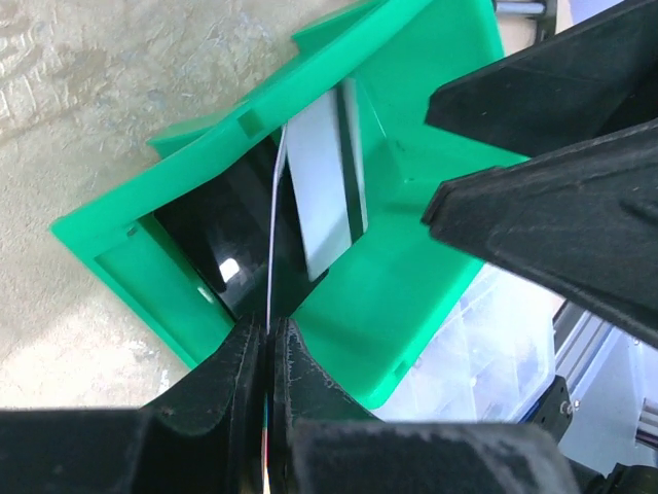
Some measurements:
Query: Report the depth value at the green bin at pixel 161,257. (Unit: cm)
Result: 15.0 centimetres
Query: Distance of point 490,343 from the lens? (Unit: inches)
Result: 11.8 inches
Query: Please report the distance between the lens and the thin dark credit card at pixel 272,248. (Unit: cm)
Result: 21.6 centimetres
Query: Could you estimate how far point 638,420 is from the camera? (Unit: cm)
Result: 65.7 centimetres
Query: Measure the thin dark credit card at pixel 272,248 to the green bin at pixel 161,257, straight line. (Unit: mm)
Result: 73 millimetres
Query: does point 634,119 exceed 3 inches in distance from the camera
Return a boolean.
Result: true
